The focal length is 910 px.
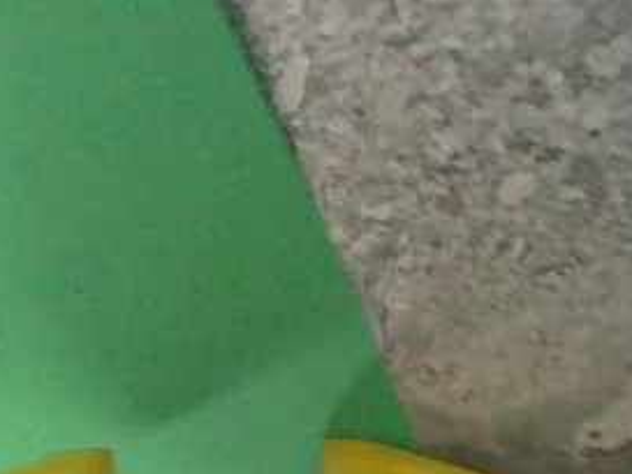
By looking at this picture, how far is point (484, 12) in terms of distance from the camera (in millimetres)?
68

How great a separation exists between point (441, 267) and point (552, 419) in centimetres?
1.6

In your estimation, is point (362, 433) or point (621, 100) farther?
point (362, 433)

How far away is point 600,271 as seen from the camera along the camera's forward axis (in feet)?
0.244

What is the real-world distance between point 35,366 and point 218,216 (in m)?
0.035

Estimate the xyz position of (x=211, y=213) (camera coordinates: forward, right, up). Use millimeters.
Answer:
(85, -10, 2)

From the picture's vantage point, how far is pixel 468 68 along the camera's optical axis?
7.1 cm

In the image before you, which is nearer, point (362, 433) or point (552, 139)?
point (552, 139)

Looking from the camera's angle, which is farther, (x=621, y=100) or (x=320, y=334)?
(x=320, y=334)

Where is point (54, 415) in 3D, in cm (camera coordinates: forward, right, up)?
(10.8, -3.1, -2.1)

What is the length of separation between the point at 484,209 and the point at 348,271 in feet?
0.049

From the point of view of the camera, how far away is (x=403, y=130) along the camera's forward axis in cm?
7.6

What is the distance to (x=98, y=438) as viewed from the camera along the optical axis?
4.17 inches

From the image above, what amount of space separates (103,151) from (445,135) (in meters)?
0.033

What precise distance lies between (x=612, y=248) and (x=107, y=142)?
0.150 feet

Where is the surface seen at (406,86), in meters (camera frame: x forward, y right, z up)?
(0.074, 0.007, 0.012)

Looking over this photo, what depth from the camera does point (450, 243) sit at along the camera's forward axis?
0.079m

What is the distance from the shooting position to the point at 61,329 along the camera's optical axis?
100mm

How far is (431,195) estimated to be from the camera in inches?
3.05

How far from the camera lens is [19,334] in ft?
0.338
